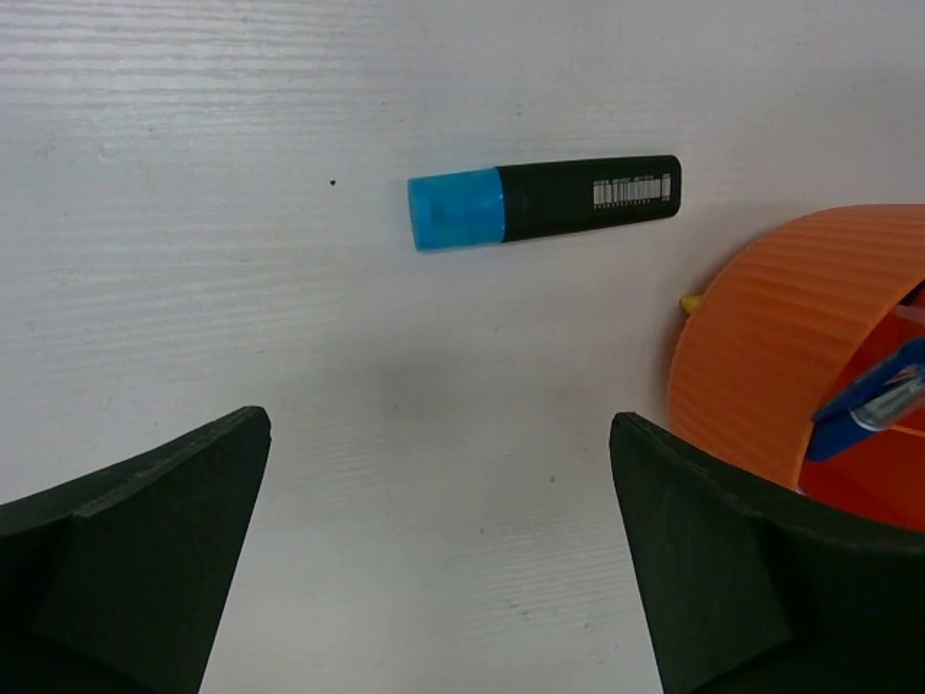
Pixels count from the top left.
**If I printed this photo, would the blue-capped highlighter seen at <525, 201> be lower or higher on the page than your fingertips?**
higher

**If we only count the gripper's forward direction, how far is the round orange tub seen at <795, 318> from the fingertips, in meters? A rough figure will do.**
roughly 0.03 m

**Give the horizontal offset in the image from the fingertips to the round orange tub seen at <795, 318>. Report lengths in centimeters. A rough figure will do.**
right by 11 cm

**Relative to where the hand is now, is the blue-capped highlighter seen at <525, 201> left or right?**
right

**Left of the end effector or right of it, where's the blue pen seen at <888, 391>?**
right

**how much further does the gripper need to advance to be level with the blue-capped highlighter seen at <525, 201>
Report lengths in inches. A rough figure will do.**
roughly 3 in

